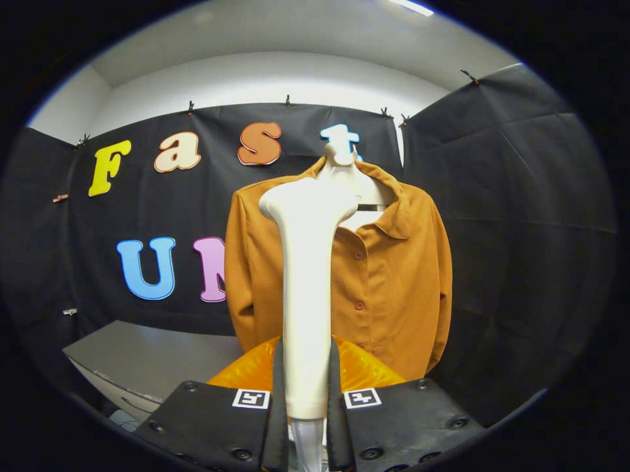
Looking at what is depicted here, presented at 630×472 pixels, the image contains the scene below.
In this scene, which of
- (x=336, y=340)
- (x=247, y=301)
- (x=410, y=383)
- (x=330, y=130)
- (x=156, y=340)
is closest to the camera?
(x=410, y=383)

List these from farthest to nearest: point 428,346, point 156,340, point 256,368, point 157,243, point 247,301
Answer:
point 157,243 → point 156,340 → point 428,346 → point 247,301 → point 256,368

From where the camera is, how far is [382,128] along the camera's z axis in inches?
42.00

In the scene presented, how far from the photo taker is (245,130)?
0.857 meters

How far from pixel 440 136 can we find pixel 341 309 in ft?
3.344

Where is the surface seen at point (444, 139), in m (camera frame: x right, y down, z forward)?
(0.619, -0.536, 0.789)

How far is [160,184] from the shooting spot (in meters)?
0.752

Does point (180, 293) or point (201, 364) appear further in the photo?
point (180, 293)

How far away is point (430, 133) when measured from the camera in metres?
0.873

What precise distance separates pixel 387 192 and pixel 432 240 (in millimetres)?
145

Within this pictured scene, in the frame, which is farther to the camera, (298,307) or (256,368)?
(298,307)

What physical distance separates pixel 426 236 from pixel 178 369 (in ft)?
2.008

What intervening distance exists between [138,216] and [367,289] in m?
0.971

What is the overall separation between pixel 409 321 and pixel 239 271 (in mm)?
343

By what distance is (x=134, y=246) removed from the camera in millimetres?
706

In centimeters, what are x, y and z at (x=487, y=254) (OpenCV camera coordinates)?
(64.7, 7.1, 61.2)

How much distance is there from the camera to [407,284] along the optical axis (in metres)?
0.371

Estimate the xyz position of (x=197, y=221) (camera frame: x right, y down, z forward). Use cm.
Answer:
(-49.4, -7.3, 80.9)

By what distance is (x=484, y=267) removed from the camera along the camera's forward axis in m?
0.617

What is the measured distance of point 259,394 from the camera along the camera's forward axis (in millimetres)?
60

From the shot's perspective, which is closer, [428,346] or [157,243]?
[428,346]

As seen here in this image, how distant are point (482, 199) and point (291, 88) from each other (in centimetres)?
114.1

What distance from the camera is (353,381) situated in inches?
3.00
